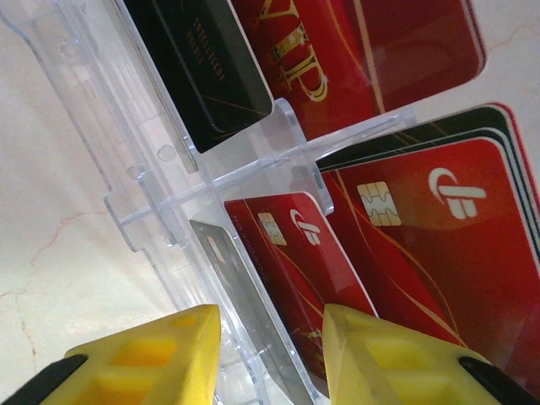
- gripper advance to level with the red credit card near (294,254): 10 mm
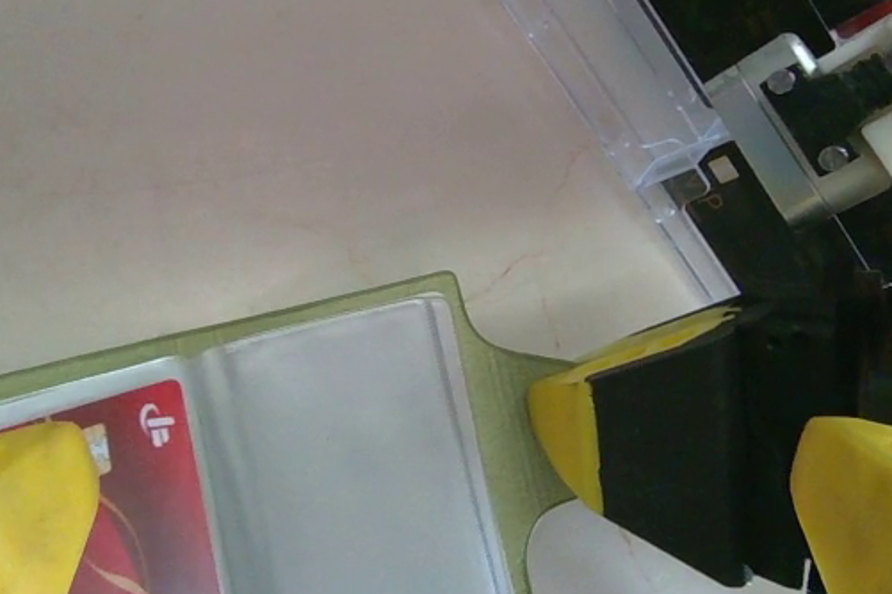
- gripper advance to level with the red credit card near (129,520): 50 mm
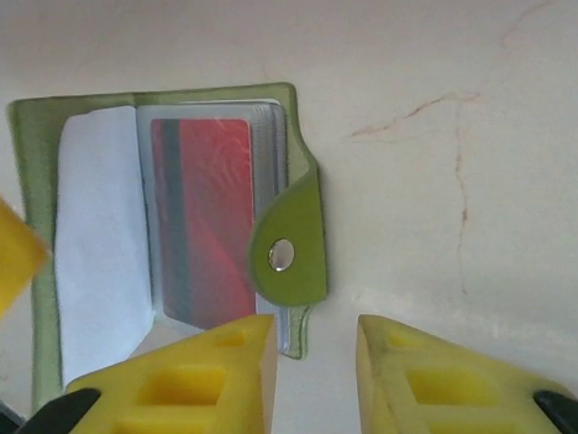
- gripper advance to level with the red credit card near (204,220): 101 mm
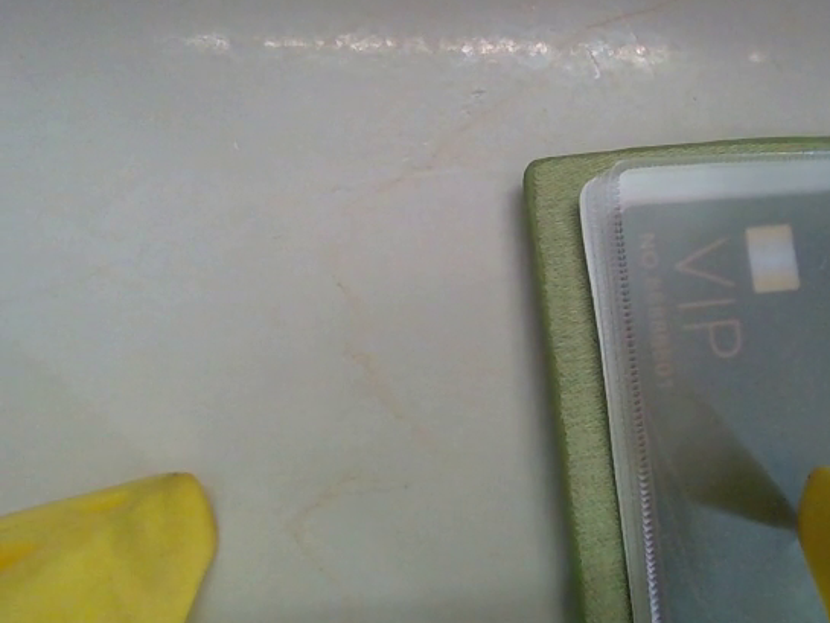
- gripper advance to level with the dark card marked VIP near (791,357): 17 mm
